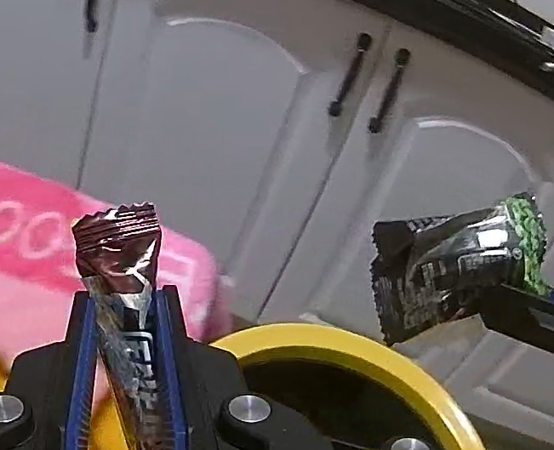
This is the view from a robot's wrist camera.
Calculate the distance from the spot at pixel (187, 245) to the yellow bin seen at (435, 395). 23.6 cm
How far back from the lens is the spot at pixel (389, 287)? 19.5 cm
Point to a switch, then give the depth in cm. can't see any switch
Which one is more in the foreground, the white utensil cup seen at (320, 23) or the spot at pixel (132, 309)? not found
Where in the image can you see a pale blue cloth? pale blue cloth not visible
What's the camera's distance to the spot at pixel (400, 8)? 63.6 cm
